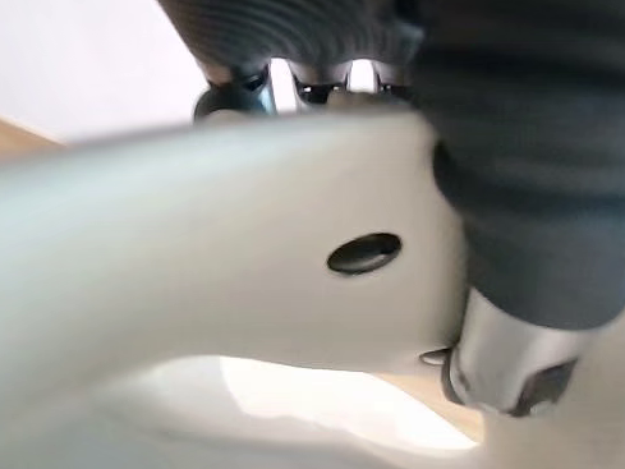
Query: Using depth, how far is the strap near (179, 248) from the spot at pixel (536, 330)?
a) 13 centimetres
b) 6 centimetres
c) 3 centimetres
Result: b) 6 centimetres
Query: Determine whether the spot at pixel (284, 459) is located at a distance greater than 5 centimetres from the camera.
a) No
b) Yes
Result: b) Yes
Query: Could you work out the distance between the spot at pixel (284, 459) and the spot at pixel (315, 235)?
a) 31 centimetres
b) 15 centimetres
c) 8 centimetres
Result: c) 8 centimetres
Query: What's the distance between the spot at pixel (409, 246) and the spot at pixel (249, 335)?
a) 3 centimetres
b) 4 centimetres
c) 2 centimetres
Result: b) 4 centimetres
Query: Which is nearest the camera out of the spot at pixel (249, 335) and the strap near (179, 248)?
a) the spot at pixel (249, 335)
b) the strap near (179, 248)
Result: b) the strap near (179, 248)
